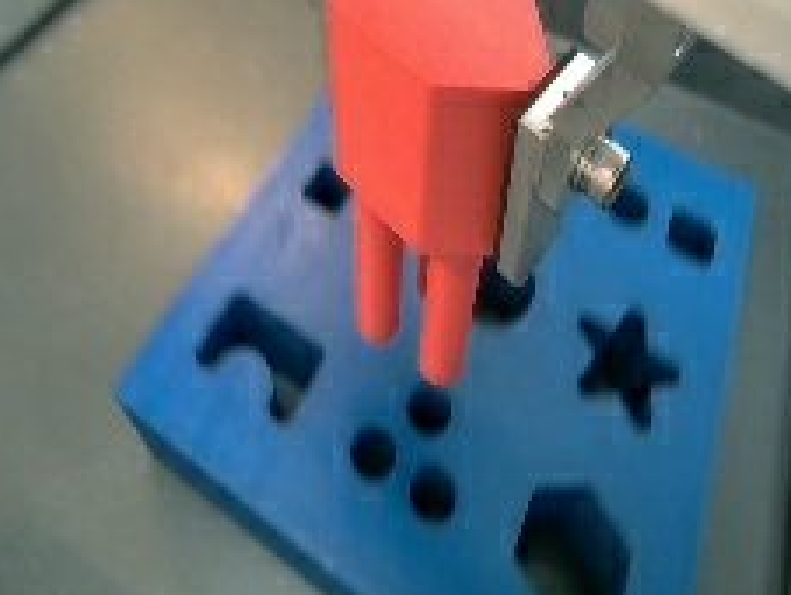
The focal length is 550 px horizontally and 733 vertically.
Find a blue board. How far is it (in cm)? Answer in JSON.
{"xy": [484, 558], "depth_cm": 19.8}
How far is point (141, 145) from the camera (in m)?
0.354
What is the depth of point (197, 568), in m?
0.240
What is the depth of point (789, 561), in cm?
24.6
